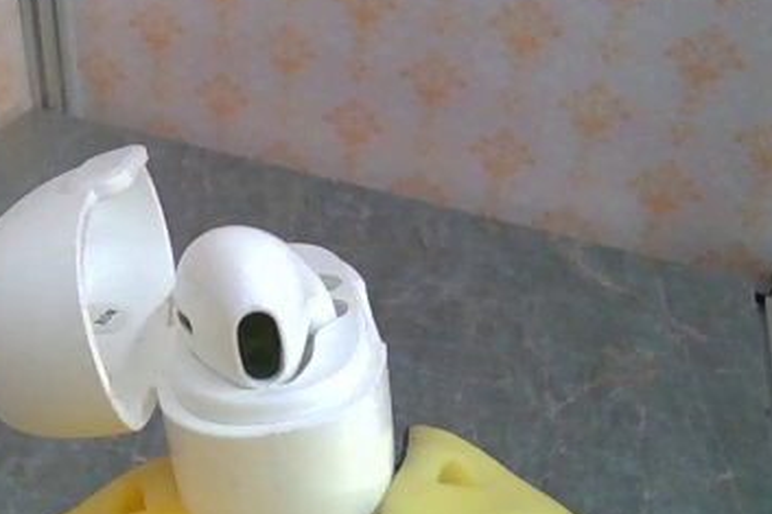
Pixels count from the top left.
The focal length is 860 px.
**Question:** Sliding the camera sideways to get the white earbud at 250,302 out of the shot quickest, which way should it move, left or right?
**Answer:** right

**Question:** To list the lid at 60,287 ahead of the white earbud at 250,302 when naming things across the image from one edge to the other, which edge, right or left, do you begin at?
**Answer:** left

